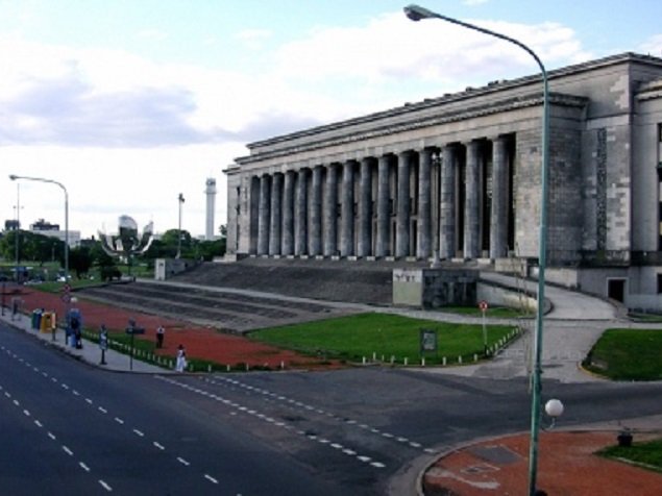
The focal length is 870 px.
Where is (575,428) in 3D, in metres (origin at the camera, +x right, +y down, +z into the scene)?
(8.95, 6.61, 31.55)

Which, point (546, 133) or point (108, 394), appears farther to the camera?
point (108, 394)

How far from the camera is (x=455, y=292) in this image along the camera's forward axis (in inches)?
2979

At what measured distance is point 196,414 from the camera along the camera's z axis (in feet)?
112

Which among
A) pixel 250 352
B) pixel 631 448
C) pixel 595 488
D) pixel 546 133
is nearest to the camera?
pixel 546 133

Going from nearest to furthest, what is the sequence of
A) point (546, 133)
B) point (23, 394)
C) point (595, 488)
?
point (546, 133) < point (595, 488) < point (23, 394)

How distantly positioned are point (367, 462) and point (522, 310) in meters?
39.6

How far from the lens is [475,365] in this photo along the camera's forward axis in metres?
47.7

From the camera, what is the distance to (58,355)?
189ft

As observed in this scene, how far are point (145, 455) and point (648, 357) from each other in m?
31.1

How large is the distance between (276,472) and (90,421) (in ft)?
34.2

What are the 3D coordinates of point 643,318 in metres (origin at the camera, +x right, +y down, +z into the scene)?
(23.03, 5.18, 63.47)

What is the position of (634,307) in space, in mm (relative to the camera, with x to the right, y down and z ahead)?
(26904, 5319, 76451)

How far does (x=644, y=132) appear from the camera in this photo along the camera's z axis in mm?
76680

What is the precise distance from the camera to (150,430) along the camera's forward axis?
3034 centimetres

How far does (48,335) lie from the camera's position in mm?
72257

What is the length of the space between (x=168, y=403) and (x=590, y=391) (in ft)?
63.0

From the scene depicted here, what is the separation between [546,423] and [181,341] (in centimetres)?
3699

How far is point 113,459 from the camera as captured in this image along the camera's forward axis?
25.9 meters

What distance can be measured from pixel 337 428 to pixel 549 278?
48327mm

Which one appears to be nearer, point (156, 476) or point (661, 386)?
point (156, 476)

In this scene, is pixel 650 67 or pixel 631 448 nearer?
pixel 631 448

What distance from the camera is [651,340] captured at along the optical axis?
50.3 meters
